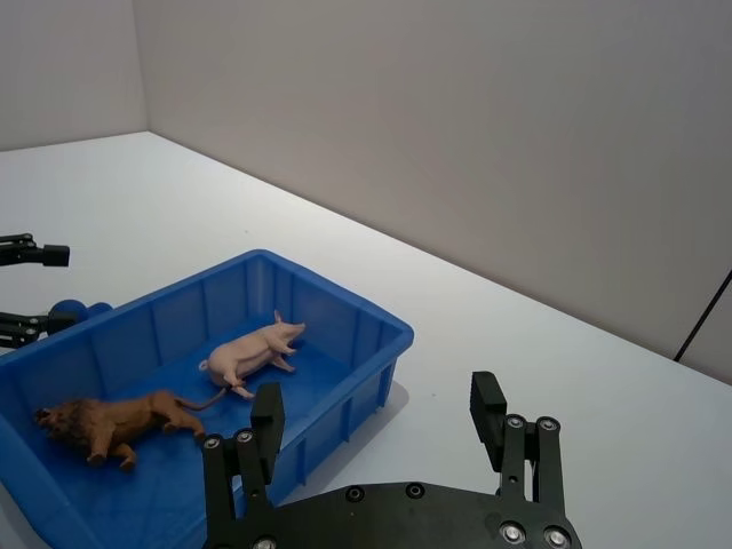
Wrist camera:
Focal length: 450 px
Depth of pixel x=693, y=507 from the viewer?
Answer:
The camera is 321 mm from pixel x=693, y=507.
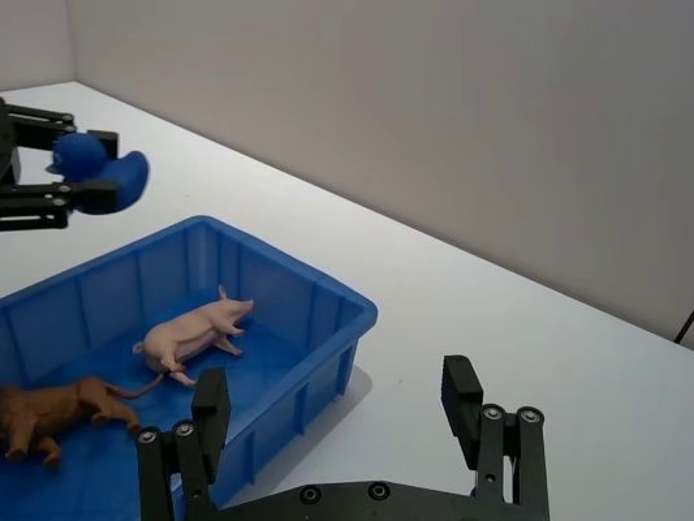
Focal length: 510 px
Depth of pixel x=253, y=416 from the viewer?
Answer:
The camera is 260 mm from pixel x=253, y=416.
